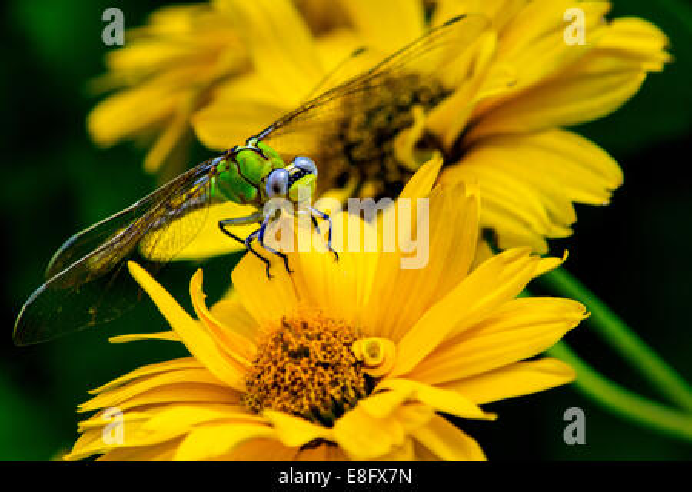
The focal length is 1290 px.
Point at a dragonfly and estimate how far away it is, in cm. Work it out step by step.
Pixel: (245, 182)
Edge pixels: (14, 329), (485, 25)
Span in the image = √((485 − 14)² + (329 − 25)²) = 561 px
Real span ≈ 6.8 cm
Depth = focal length × real span / span in the image = 1290 × 6.8 / 561 = 15.6 cm
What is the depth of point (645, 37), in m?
0.162
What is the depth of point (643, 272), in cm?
18.6
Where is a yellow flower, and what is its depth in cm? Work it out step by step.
Pixel: (339, 355)
Edge pixels: (80, 425), (578, 305)
Span in the image = √((578 − 80)² + (425 − 305)²) = 512 px
Real span ≈ 5.4 cm
Depth = focal length × real span / span in the image = 1290 × 5.4 / 512 = 13.6 cm
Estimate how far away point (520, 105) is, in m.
0.163
